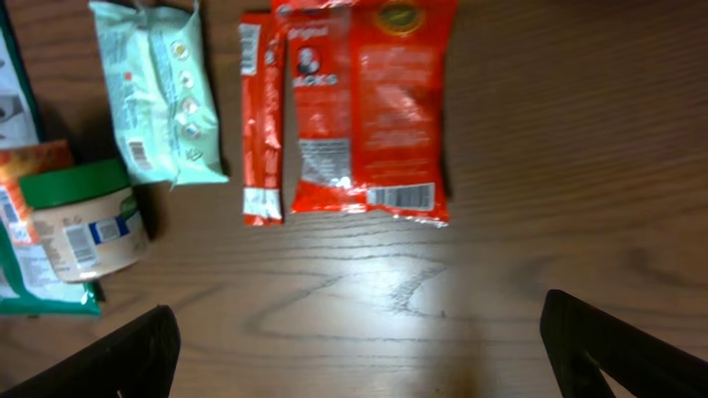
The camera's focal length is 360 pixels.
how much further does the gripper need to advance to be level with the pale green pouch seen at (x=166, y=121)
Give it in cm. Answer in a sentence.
To be level with the pale green pouch seen at (x=166, y=121), the gripper must still advance 18.7 cm.
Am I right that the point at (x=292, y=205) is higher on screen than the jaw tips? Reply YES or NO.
YES.
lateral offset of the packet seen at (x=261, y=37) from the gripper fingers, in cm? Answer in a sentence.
The lateral move that lines the hand up with the packet seen at (x=261, y=37) is 6.2 cm left.
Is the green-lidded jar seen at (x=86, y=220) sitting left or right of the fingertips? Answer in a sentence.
For alignment with the green-lidded jar seen at (x=86, y=220), the direction of travel is left.
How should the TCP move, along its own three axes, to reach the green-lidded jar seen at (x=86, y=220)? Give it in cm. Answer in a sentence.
In gripper coordinates, the offset from the fingertips to the green-lidded jar seen at (x=86, y=220) is 19.0 cm left, 5.0 cm down and 15.2 cm forward.
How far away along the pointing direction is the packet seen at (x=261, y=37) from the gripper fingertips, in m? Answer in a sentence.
Along the gripper's pointing direction, the packet seen at (x=261, y=37) lies ahead of the fingertips by 0.194 m.
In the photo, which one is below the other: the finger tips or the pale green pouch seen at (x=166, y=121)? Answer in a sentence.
In the photo, the finger tips are below the pale green pouch seen at (x=166, y=121).
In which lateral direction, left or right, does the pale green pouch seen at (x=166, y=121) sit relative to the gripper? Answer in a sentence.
The side of the gripper that the pale green pouch seen at (x=166, y=121) is on is the left.
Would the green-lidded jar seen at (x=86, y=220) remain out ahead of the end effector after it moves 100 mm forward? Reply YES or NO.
YES
